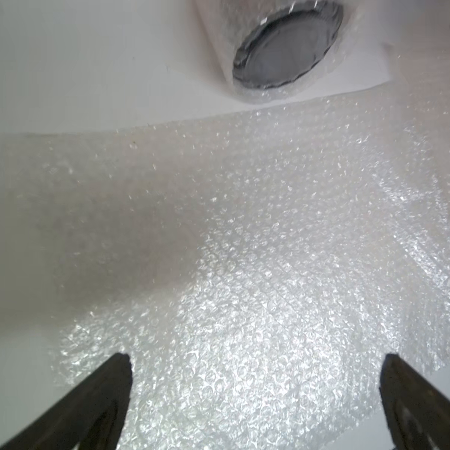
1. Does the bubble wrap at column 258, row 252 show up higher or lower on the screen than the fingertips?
higher
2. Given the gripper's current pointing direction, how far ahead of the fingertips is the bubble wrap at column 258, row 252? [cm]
13.2 centimeters
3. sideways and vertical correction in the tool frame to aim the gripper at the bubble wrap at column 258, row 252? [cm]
right 0.2 centimeters, down 3.8 centimeters
